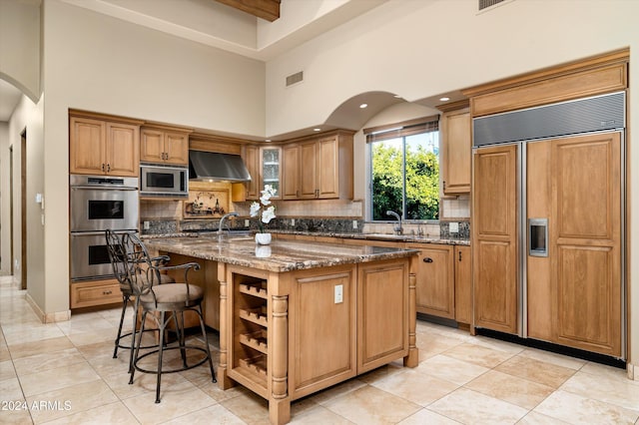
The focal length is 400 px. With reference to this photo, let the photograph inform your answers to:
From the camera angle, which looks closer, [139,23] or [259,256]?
[259,256]

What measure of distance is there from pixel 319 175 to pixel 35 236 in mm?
3927

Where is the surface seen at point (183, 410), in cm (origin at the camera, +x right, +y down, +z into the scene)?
(-83, 121, 243)

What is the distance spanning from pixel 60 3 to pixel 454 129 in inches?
185

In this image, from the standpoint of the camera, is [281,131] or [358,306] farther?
[281,131]

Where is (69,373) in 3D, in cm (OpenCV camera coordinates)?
(-189, 122, 301)

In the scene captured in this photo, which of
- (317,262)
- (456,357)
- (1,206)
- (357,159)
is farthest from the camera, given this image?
(1,206)

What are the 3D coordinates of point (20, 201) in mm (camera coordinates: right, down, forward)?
(-4858, -187, 6484)

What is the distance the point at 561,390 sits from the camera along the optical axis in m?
2.72

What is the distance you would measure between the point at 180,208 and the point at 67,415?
4.21m

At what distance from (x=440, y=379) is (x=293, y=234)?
3847 mm

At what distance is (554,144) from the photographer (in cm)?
339

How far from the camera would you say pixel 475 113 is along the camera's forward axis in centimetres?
394

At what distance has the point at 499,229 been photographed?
378cm

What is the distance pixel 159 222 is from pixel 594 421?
18.2ft

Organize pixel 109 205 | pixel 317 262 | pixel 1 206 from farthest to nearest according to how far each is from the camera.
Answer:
pixel 1 206 > pixel 109 205 > pixel 317 262

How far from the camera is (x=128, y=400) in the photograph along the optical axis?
2.56m

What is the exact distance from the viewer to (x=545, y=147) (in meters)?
3.45

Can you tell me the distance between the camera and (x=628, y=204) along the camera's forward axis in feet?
9.78

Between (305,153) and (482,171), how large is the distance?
328 centimetres

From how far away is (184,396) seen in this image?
2.62 m

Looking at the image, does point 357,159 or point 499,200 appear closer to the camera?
point 499,200

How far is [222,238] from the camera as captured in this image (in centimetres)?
424
